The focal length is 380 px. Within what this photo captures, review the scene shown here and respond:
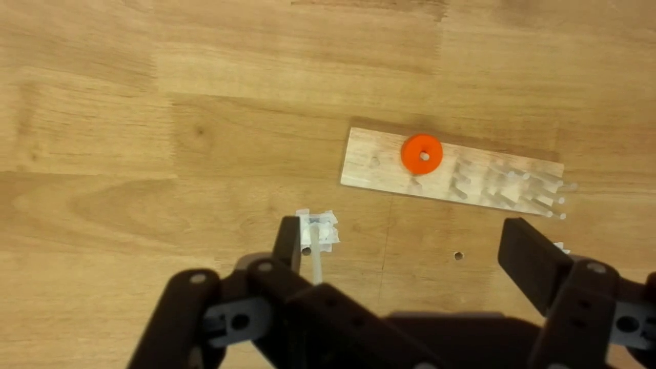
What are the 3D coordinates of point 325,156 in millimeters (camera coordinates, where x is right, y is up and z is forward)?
(-4, 28, 348)

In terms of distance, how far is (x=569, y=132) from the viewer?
369mm

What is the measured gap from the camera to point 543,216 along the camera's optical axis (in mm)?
387

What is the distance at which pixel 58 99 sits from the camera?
311 millimetres

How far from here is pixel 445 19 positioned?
0.327 meters

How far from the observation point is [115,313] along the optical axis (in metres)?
0.367

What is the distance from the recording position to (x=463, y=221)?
382mm

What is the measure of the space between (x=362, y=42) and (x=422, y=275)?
0.784ft

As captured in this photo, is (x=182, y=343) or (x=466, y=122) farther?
(x=466, y=122)

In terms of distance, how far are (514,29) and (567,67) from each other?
66 mm

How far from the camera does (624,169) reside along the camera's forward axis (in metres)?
0.386

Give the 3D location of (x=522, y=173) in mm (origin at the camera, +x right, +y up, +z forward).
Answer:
(184, 12, 359)

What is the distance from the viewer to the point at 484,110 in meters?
0.353

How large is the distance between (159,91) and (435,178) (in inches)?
10.02

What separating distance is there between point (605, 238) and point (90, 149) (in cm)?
51.6

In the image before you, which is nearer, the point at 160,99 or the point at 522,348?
the point at 522,348

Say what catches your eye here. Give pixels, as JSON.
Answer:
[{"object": "pegged ring", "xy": [411, 154]}]
